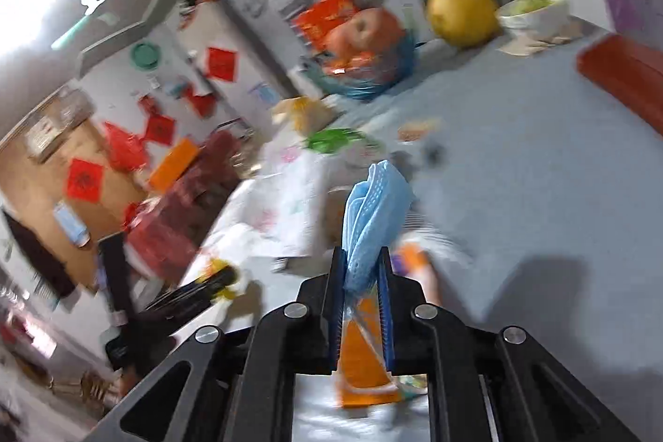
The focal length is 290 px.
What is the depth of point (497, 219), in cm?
17.3
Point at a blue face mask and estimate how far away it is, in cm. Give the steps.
Location: (379, 203)
Opposite edges: (344, 216), (394, 240)
Apparent size = sqrt((394 - 344)^2 + (240 - 216)^2) = 55 px
Real size ≈ 2.5 cm
Depth = focal length * real size / apparent size = 290 * 2.5 / 55 = 13.2 cm
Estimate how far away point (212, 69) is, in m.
2.28
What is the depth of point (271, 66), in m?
2.41
